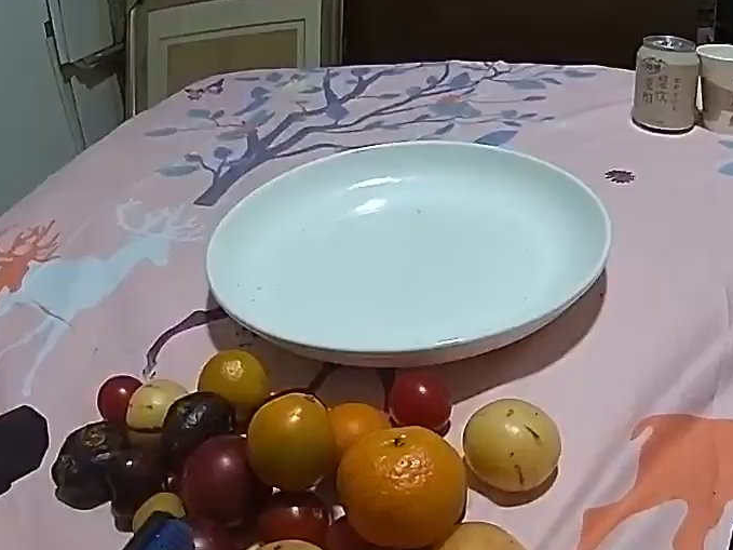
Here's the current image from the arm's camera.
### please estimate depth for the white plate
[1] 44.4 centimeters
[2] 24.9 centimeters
[1]

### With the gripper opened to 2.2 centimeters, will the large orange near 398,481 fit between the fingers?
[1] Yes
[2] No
[2]

